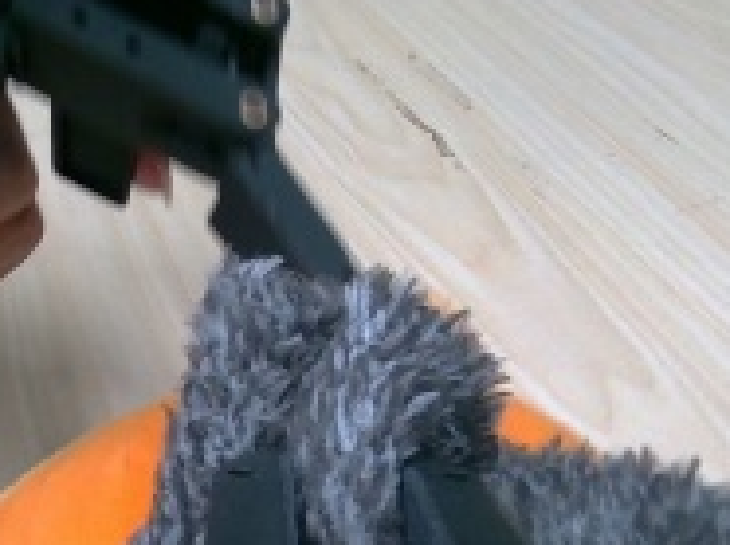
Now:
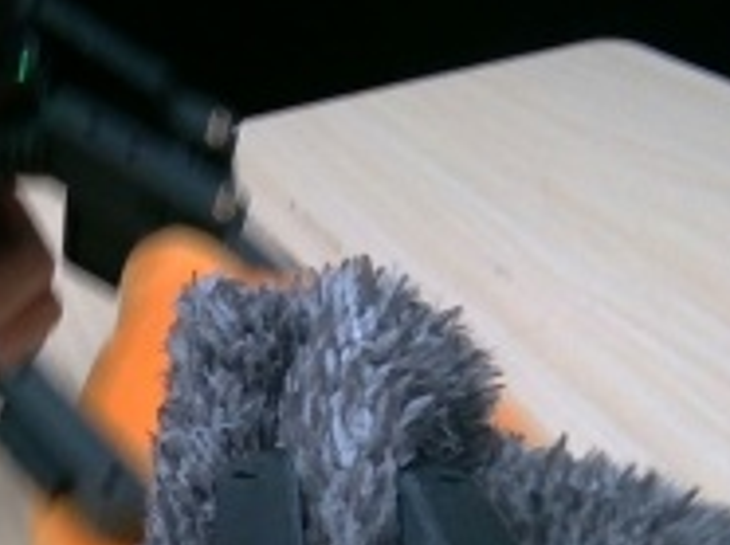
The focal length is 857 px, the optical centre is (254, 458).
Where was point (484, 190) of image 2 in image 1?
[641, 39]
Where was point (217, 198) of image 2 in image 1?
moved
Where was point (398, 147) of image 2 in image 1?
out of view
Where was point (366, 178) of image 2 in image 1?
[499, 24]
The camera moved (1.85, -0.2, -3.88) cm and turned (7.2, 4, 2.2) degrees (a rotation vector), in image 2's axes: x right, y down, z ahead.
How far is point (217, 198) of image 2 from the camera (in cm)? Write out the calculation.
Same point in image 1: it moved, so can't triangulate
Depth ≈ 18.7 cm
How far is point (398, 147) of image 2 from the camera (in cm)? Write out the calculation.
Same point in image 1: out of view, so can't triangulate
Depth ≈ 50.1 cm
